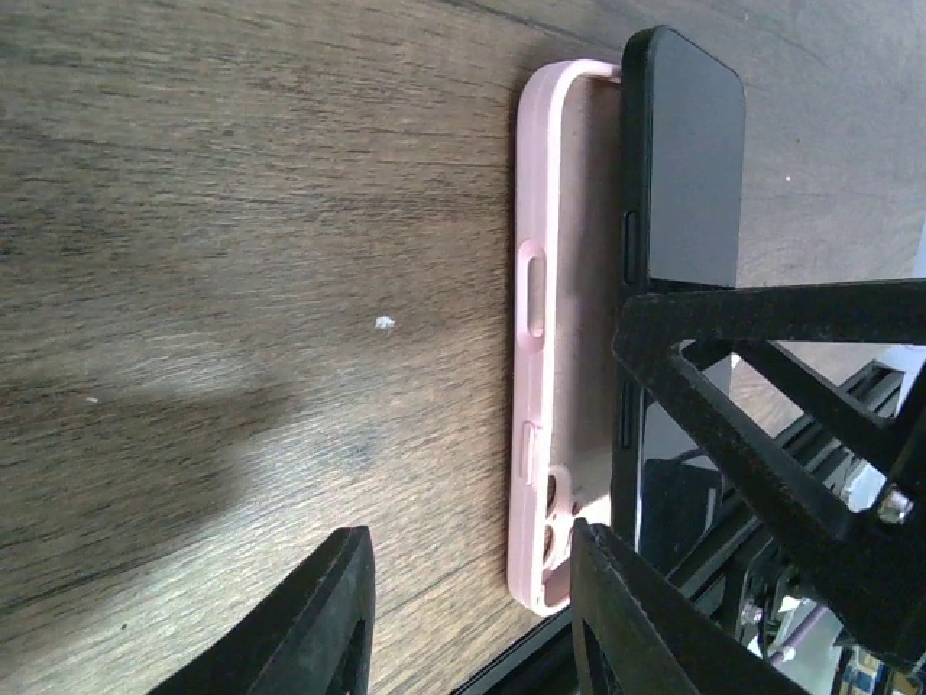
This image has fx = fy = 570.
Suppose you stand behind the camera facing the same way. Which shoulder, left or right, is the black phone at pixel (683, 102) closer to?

right

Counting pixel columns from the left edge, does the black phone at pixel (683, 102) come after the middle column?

yes

